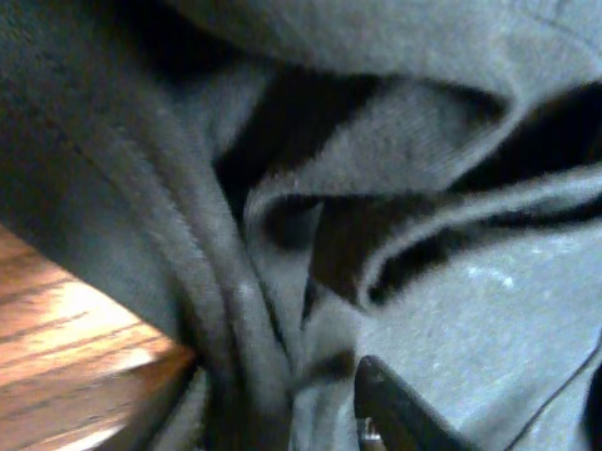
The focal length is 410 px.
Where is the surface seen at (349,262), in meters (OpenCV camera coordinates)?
(0.010, 0.008, 0.089)

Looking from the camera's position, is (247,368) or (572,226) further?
(572,226)

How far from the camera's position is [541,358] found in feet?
0.464

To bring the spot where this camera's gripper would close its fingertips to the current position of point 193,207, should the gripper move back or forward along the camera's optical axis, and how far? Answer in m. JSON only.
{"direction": "back", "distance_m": 0.021}

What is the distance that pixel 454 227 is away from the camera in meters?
0.107

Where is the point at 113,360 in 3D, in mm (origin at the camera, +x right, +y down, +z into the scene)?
(-39, 28, 84)

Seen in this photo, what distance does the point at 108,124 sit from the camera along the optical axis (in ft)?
0.221

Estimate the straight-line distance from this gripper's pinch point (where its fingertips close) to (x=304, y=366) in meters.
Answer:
0.005

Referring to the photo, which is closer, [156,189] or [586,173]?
[156,189]

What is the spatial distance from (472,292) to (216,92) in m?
0.089

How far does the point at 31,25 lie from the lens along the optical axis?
61 millimetres

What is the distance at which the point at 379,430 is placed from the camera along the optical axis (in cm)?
7.1

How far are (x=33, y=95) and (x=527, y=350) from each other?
152 mm

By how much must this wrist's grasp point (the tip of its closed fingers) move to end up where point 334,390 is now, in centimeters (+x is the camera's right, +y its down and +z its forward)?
(1.2, 0.7, 0.5)

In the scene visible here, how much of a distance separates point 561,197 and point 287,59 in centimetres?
8.9

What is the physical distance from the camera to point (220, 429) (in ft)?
0.295

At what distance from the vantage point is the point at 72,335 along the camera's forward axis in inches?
3.09

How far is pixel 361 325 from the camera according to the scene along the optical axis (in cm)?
10.1

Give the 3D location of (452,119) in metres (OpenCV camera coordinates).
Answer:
(0.033, -0.023, 0.091)

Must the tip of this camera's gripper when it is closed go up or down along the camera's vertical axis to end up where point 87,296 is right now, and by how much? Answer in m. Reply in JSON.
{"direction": "up", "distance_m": 0.020}

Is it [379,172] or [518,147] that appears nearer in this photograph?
[379,172]

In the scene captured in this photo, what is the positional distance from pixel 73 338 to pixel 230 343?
0.031 metres

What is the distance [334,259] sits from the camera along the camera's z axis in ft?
0.295

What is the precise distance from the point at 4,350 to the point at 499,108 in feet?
0.376
